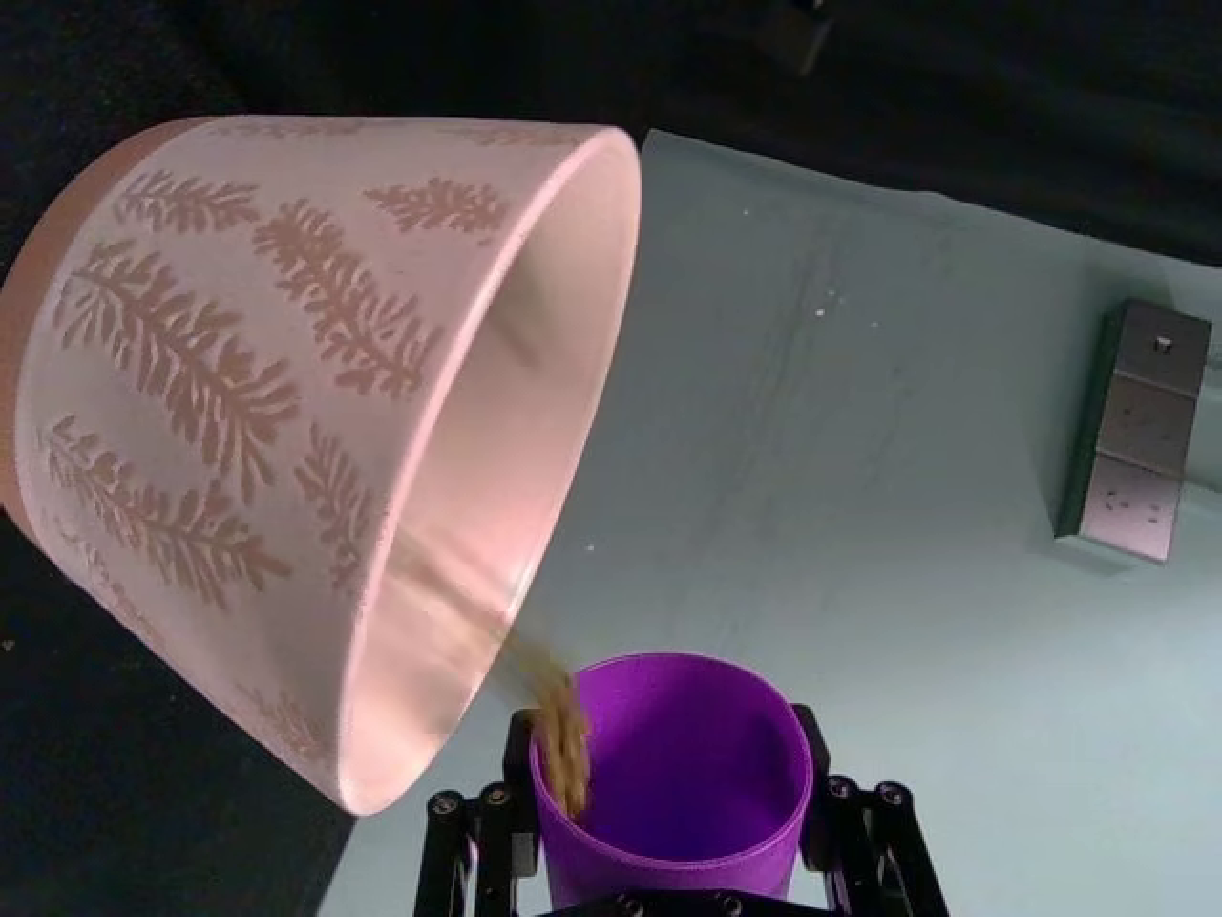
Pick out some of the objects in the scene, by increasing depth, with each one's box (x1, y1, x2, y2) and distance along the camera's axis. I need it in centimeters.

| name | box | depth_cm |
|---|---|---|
| pink flower pot | [0, 117, 640, 814] | 9.4 |
| power strip | [1058, 300, 1211, 564] | 72.9 |

